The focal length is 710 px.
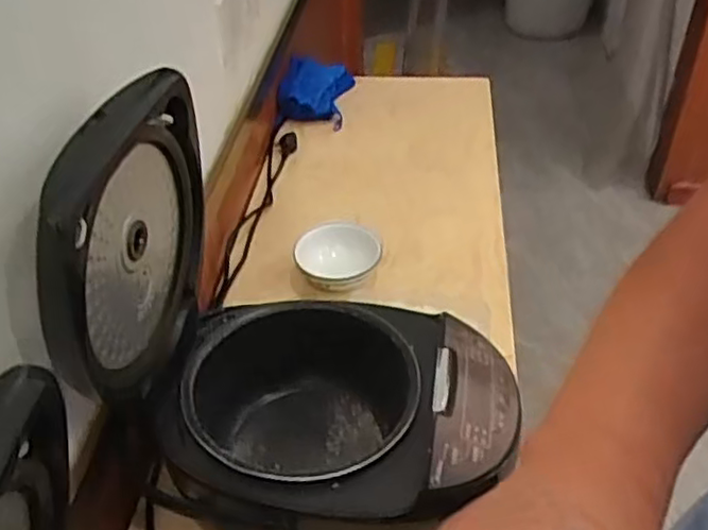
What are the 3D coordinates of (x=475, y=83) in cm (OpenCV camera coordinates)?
(23.8, -35.8, 139.8)

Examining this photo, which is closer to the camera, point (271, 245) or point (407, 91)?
point (271, 245)

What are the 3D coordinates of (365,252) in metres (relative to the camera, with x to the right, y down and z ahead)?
(0.016, -0.018, 1.003)

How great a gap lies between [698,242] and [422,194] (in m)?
0.795

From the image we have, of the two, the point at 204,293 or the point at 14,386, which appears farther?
the point at 204,293

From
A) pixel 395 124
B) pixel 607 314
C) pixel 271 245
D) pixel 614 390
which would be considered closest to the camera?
pixel 614 390

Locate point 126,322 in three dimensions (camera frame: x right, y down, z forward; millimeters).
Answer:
(-179, 45, 557)

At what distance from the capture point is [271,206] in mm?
1115

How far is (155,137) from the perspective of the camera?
54.2 cm

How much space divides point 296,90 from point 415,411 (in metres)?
0.875

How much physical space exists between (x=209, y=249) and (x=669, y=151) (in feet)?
6.464

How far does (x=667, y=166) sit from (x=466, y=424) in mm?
2157

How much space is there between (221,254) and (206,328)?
0.926 feet

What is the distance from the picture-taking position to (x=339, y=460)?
689 millimetres

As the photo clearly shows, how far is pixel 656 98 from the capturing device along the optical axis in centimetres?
238.8

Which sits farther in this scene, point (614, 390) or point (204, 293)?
point (204, 293)

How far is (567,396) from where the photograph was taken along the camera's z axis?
0.367 m

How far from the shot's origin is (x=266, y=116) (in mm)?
1385

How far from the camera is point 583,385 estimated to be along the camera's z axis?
368 mm

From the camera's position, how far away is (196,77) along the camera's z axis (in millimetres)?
1096

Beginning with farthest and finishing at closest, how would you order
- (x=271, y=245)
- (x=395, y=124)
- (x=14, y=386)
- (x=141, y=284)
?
1. (x=395, y=124)
2. (x=271, y=245)
3. (x=141, y=284)
4. (x=14, y=386)

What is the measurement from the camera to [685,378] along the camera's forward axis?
36.4 cm

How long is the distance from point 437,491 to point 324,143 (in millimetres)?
866
